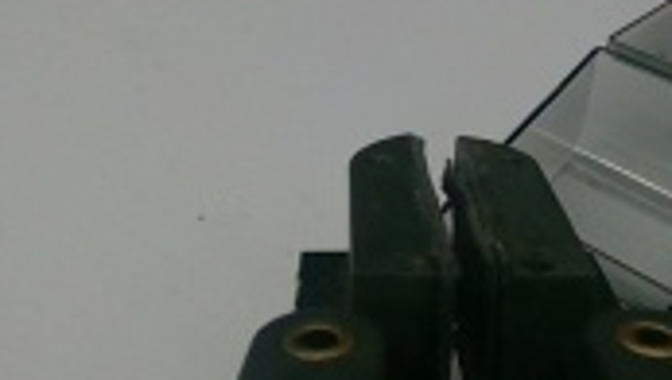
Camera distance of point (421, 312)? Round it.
3 in
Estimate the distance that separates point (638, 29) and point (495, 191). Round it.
9 in
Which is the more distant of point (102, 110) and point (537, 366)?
Point (102, 110)
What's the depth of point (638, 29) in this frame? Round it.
11 in
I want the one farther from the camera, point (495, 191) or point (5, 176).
Point (5, 176)
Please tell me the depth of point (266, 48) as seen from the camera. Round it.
14 in
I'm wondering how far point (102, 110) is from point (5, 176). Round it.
2 in
